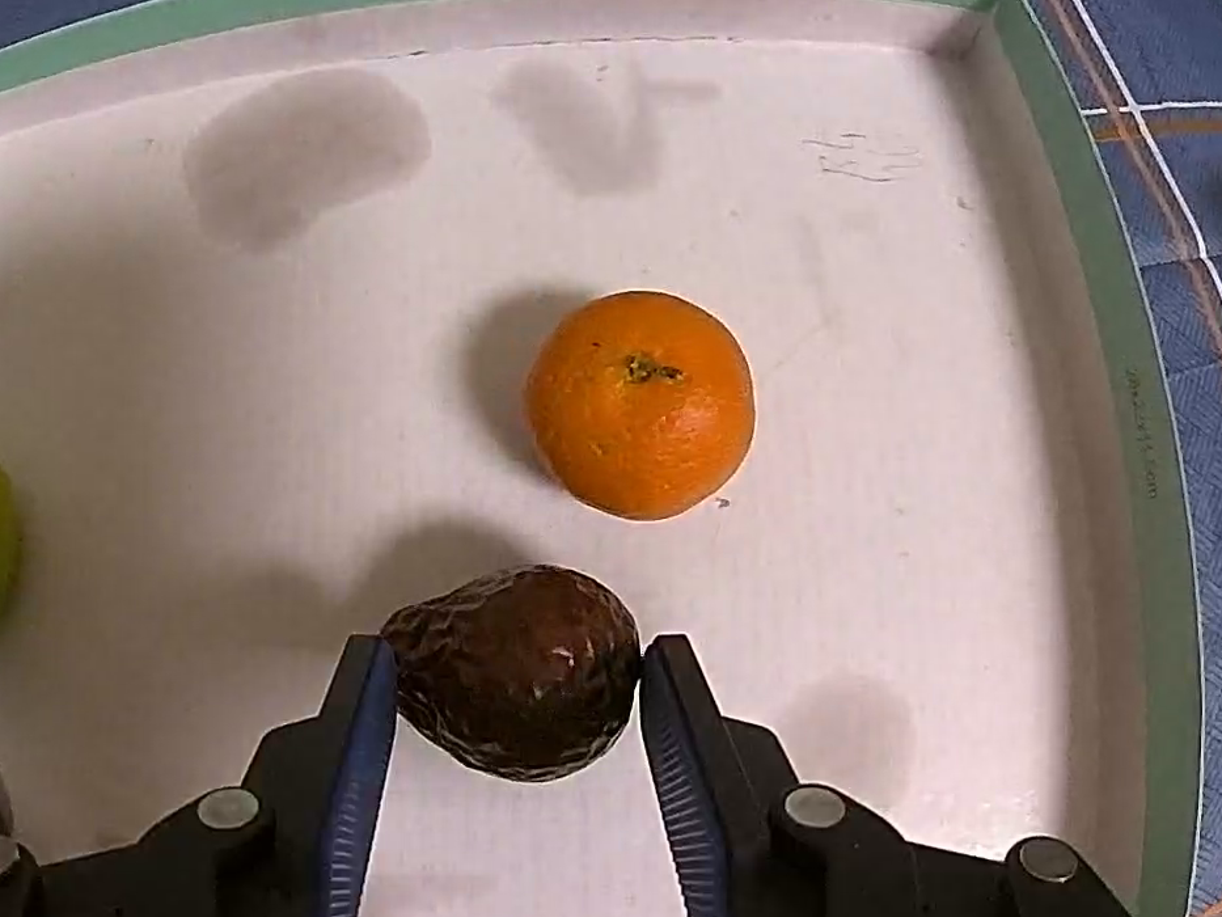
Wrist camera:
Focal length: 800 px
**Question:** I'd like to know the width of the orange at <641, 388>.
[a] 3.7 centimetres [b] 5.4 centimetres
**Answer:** a

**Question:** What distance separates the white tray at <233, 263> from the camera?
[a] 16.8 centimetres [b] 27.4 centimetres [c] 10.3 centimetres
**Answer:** a

